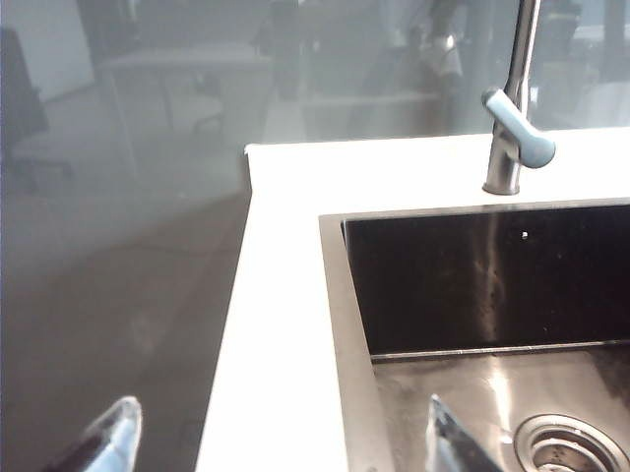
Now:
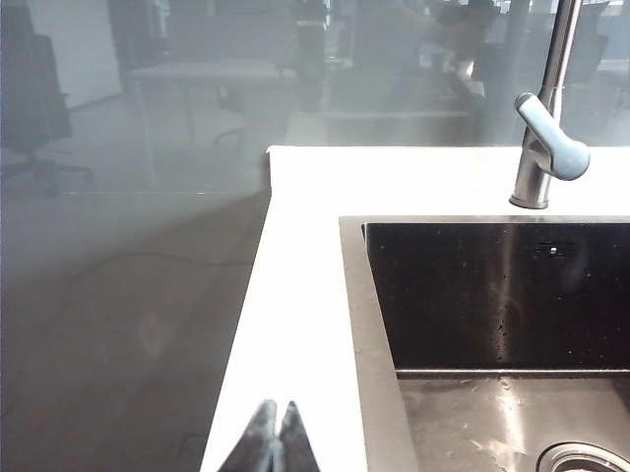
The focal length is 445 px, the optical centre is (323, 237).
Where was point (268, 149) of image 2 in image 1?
[246, 150]
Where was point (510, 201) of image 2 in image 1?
[483, 188]
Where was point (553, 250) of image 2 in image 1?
[525, 234]
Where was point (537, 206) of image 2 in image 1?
[509, 192]
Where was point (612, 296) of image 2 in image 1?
[582, 275]
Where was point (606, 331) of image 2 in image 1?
[578, 308]
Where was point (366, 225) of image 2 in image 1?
[345, 223]
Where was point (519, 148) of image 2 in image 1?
[490, 136]
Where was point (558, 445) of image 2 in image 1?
[534, 418]
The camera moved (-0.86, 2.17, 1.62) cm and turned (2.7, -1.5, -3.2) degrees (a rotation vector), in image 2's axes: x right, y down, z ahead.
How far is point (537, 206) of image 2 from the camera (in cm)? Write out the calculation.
Match in image 1: (509, 192)
Lens distortion: small
Corrected for the turn = (509, 192) rotated by (-2.7, 1.5, 3.2) degrees = (524, 224)
Shift in y = 224 - 206 = 18 px
Pixels from centre = 224 - 237 = -13 px
Depth = (focal length × move down - pixels from centre × move ahead) / shift = (445 × 2.17 - (-13) × 1.62) / 18 = (965.65 - (-21.06)) / 18 = 986.71 / 18 = 54.8 cm
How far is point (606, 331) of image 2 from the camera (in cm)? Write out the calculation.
Match in image 1: (578, 308)
Lens distortion: small
Corrected for the turn = (578, 308) rotated by (-2.7, 1.5, 3.2) degrees = (591, 346)
Shift in x = 591 - 606 = -15 px
Pixels from centre = 591 - 323 = 268 px
Depth = (focal length × move right - pixels from centre × move ahead) / shift = (445 × (-0.86) - 268 × 1.62) / (-15) = (-382.7 - 434.16) / (-15) = -816.86 / (-15) = 54.5 cm
